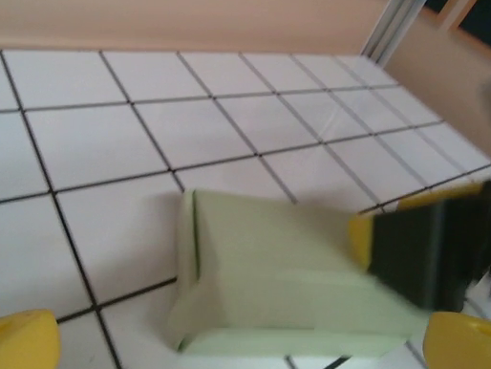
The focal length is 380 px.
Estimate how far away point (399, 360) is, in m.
0.277
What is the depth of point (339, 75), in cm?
61.0
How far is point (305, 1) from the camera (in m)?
0.579
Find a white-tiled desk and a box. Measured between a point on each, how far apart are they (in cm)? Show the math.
White-tiled desk: at (74, 134), depth: about 33.1 cm
Box: at (286, 287), depth: about 20.5 cm
Gap in the image plane: about 19.8 cm
Depth gap = 33.1 - 20.5 = 12.6 cm
Total distance = sqrt(gap in the image plane^2 + depth gap^2) = sqrt(19.8^2 + 12.6^2) = 23.5 cm
